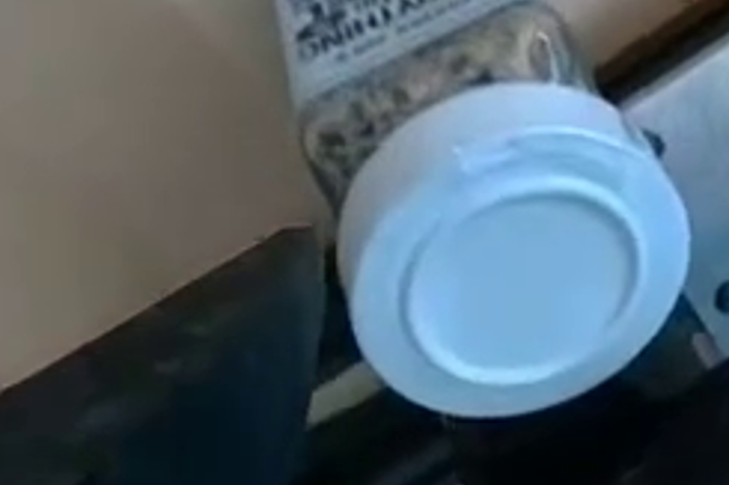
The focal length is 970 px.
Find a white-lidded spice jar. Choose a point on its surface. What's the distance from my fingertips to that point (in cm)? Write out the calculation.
Where the fingertips would meet: at (597, 280), depth ≈ 10.9 cm
White-lidded spice jar: at (498, 188), depth ≈ 11.2 cm
Forward = object depth - fingertip depth = 11.2 - 10.9 = 0.3 cm
Right of the fingertips ≈ -1.1 cm
Down from the fingertips ≈ -1.0 cm
Distance = √(forward² + right² + down²) = √(0.3² + (-1.1)² + (-1.0)²) = 1.5 cm
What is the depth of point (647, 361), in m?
0.173
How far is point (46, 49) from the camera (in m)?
0.200
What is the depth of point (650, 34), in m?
0.230
